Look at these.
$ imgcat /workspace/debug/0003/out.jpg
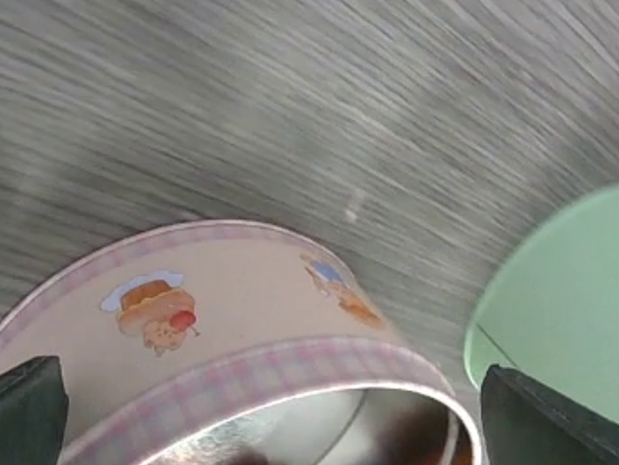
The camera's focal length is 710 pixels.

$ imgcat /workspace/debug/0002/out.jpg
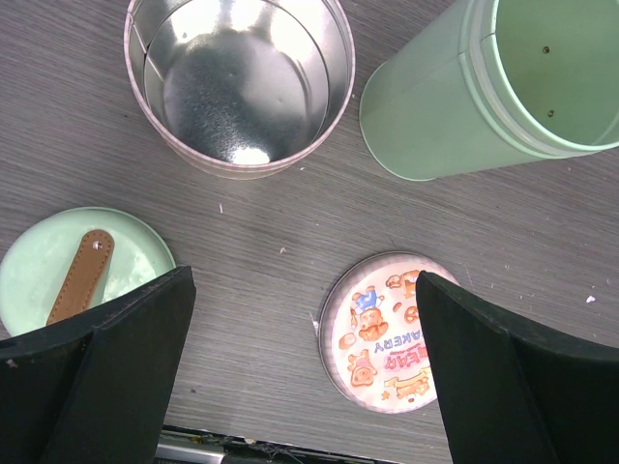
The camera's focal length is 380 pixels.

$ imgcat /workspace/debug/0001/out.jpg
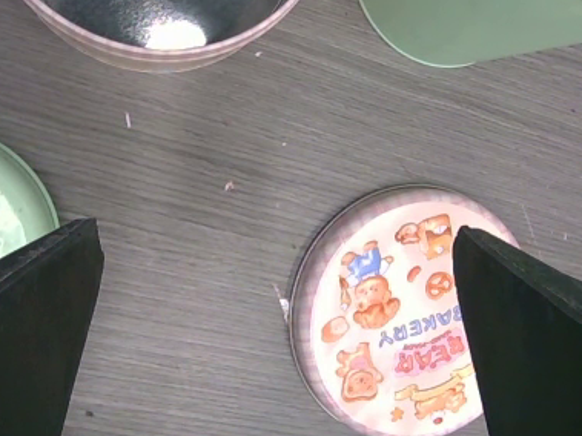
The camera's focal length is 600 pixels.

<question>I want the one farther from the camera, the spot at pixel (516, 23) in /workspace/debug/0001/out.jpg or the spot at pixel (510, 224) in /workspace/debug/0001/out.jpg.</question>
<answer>the spot at pixel (510, 224) in /workspace/debug/0001/out.jpg</answer>
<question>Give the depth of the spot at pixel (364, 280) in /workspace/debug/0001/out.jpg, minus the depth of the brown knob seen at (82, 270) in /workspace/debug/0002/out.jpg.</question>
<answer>0.063 meters</answer>
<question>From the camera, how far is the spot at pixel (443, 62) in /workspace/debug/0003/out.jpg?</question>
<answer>0.200 meters</answer>
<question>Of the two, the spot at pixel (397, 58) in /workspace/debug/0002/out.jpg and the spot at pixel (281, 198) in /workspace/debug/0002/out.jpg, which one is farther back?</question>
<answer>the spot at pixel (281, 198) in /workspace/debug/0002/out.jpg</answer>
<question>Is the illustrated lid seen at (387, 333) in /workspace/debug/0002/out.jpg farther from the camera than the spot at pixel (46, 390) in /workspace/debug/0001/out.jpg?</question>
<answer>yes</answer>
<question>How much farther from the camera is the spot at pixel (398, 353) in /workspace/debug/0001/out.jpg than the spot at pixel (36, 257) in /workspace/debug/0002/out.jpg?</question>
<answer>0.075 meters</answer>
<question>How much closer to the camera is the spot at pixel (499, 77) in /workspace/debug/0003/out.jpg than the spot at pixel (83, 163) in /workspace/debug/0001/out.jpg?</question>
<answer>0.061 meters</answer>
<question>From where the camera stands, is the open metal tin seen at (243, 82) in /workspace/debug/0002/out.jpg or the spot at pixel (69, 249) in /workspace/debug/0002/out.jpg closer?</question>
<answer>the spot at pixel (69, 249) in /workspace/debug/0002/out.jpg</answer>
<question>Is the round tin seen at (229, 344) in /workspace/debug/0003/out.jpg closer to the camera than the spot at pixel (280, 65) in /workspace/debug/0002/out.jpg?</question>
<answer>yes</answer>
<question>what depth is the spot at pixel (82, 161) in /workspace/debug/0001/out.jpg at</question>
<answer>0.273 meters</answer>
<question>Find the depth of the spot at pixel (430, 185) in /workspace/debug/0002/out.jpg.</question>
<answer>0.328 meters</answer>
